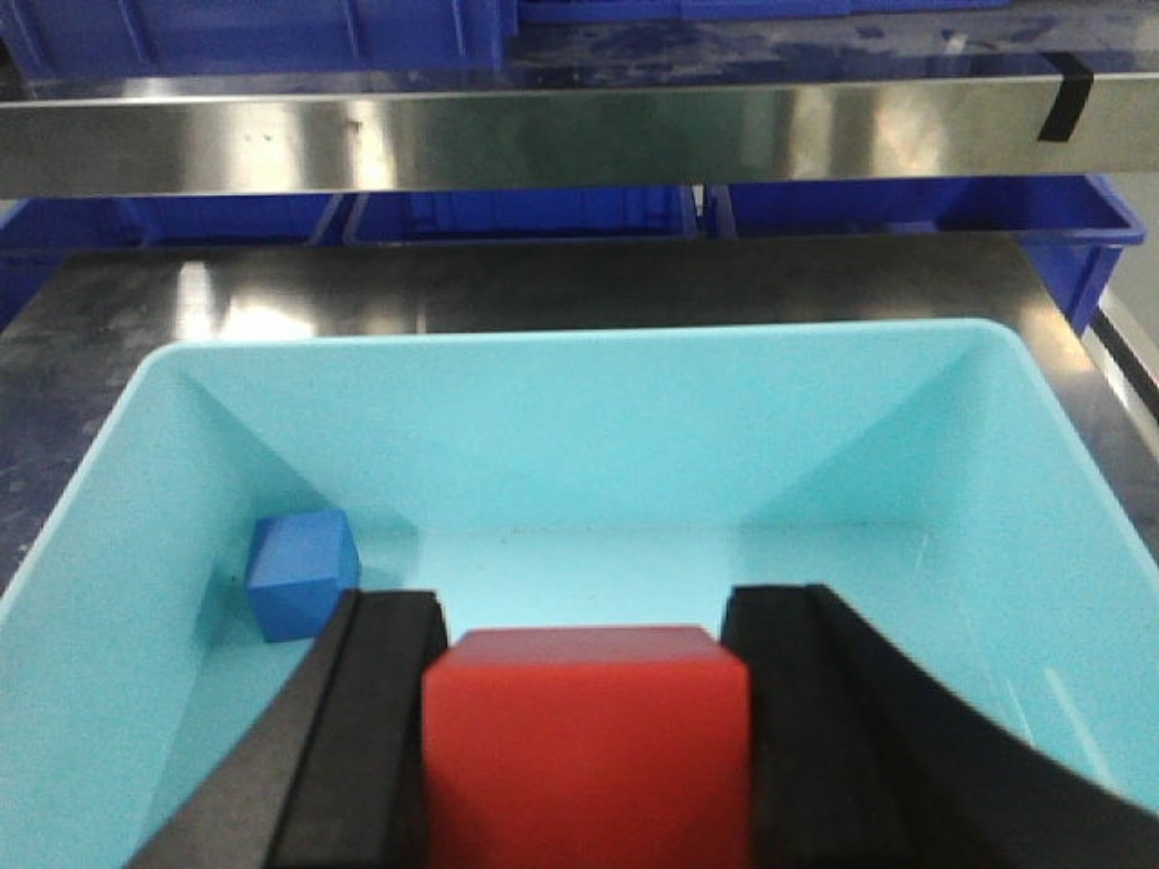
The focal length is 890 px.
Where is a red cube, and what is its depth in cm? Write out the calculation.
Location: (585, 746)
Opposite edges: (424, 747), (748, 747)
Size in the image = 748 − 424 = 324 px
True size ≈ 3.2 cm
Depth = focal length × true size ÷ size in the image = 890 × 3.2 ÷ 324 = 8.8 cm
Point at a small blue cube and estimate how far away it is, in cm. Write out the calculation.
Location: (303, 556)
Opposite edges: (247, 583), (360, 567)
Size in the image = √((360 − 247)² + (583 − 567)²) = 114 px
True size ≈ 4.6 cm
Depth = focal length × true size ÷ size in the image = 890 × 4.6 ÷ 114 = 35.9 cm
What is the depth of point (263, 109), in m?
0.509
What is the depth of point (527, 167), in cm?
52.8
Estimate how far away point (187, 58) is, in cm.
56.3
